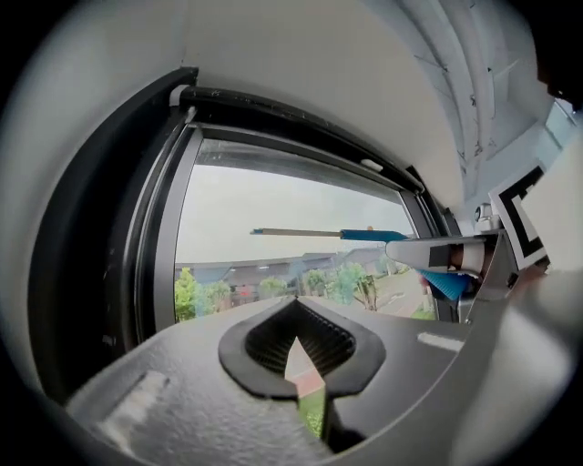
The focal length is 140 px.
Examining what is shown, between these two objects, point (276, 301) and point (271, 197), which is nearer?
point (276, 301)

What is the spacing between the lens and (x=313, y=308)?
0.281 ft

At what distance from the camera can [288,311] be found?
91 millimetres

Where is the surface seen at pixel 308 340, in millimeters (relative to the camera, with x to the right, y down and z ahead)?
(11, 82, 85)

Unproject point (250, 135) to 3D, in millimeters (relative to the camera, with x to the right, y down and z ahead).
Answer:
(-87, -191, 237)

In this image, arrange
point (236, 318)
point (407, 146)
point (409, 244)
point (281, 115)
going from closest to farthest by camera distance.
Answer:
point (236, 318), point (409, 244), point (281, 115), point (407, 146)

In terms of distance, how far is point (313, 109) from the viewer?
0.929 ft

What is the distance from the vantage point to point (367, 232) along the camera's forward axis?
17.6 cm

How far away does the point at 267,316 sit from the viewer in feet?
0.246

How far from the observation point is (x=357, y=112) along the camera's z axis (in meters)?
0.291

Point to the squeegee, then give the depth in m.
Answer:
(364, 234), 0.177 m

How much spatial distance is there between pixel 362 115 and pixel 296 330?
0.494 m

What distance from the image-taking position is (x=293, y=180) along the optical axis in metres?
0.290

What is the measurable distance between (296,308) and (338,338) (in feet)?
0.135

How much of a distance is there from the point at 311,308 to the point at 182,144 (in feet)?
0.759

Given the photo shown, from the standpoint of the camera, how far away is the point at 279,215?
9.96 inches

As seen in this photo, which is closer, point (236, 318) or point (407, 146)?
point (236, 318)

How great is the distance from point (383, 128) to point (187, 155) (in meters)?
0.529
